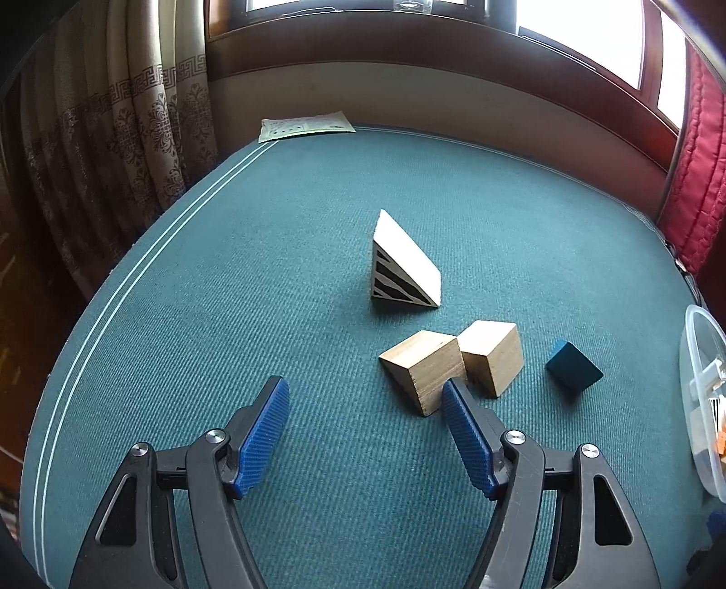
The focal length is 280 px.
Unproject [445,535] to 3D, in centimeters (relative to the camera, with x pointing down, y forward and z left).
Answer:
(9.5, 8.4, -3.4)

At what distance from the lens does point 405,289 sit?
0.152 metres

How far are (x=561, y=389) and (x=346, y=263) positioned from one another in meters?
0.155

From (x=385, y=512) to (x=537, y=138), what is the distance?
581 millimetres

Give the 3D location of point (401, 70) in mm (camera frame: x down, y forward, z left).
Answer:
(-411, 352, -67)

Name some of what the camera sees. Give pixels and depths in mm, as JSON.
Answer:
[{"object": "blue wedge", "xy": [572, 368], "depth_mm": 118}, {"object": "plain wood block", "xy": [419, 367], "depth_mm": 115}, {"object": "green table cloth", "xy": [204, 295], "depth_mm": 158}, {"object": "paper sheet", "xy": [306, 124], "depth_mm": 369}]

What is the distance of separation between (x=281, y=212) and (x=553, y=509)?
0.273 metres

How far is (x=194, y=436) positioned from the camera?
104 millimetres

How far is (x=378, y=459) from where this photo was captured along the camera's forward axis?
0.106 meters

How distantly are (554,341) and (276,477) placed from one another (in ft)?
0.564

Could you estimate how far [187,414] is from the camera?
11.0 centimetres

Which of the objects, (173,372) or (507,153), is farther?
(507,153)

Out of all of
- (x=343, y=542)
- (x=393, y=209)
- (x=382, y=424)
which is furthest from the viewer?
(x=393, y=209)

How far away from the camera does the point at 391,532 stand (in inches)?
3.38

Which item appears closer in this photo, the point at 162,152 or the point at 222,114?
the point at 162,152

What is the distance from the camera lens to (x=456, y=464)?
0.343ft

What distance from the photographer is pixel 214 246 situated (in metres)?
0.188

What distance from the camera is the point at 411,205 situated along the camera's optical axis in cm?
22.9
